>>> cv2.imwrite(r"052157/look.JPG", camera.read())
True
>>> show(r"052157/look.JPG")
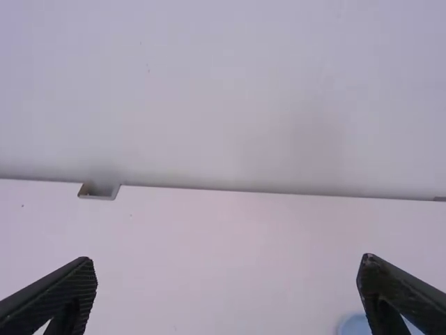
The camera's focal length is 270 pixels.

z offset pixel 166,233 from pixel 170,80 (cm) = 6.6
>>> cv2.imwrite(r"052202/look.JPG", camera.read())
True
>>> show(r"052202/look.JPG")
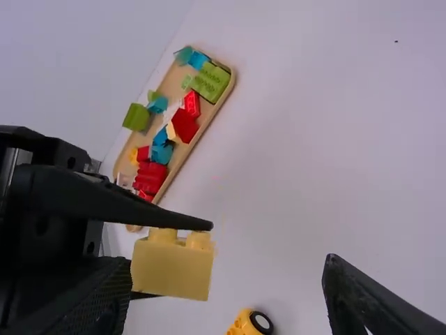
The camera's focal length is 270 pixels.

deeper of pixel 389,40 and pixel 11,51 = pixel 11,51
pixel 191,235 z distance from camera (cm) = 11.9
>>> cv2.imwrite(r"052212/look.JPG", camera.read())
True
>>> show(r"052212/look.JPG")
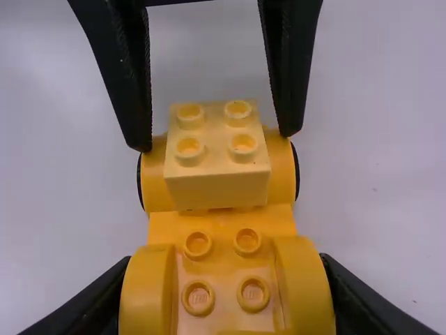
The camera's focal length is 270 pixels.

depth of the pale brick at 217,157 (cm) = 8.6
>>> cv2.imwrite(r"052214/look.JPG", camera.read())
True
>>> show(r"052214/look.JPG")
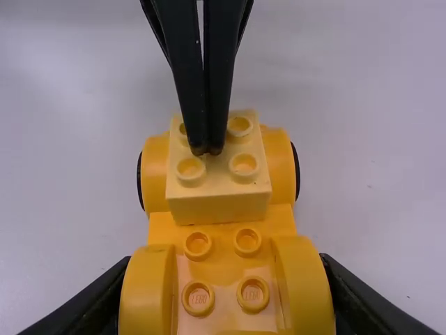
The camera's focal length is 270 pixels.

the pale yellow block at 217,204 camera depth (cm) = 8.7
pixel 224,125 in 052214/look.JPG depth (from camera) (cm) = 7.9
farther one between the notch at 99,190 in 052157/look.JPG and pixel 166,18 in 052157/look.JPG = notch at 99,190 in 052157/look.JPG
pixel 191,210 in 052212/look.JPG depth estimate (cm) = 10.0
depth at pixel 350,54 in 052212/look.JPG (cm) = 18.8
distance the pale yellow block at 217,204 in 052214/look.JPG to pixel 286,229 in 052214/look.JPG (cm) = 2.7
